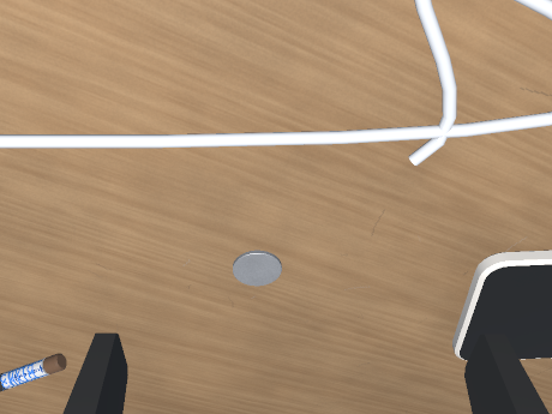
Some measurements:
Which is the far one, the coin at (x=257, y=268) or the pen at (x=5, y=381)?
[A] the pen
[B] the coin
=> [A]
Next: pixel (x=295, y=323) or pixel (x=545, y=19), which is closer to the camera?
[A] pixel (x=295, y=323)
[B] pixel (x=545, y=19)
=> [B]
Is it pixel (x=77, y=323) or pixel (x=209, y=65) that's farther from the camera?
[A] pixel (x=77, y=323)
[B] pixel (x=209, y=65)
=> [A]
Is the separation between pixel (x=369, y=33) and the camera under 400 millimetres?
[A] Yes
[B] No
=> [A]
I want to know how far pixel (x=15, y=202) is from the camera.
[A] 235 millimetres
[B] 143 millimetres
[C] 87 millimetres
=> [A]
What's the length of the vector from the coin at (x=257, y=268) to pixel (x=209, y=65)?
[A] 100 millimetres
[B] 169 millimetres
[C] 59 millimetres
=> [A]
